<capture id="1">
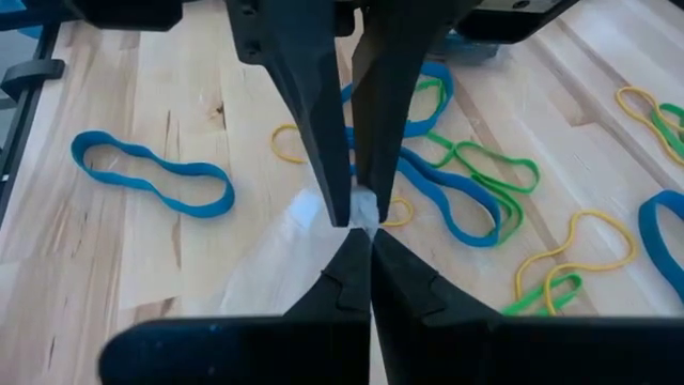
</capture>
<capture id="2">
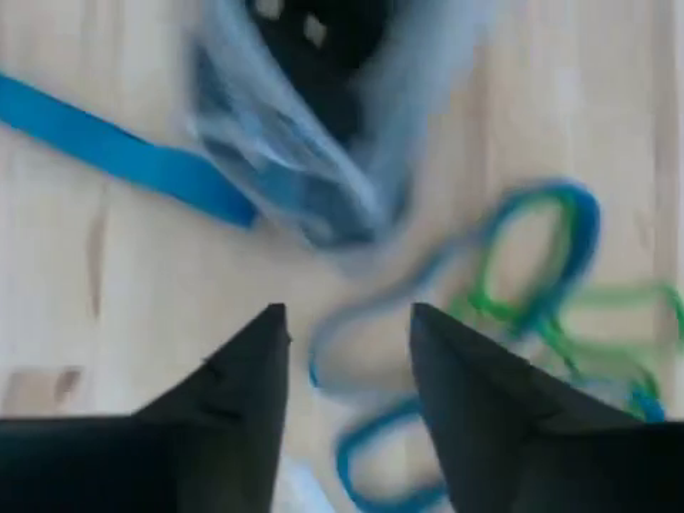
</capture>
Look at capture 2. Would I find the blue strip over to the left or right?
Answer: left
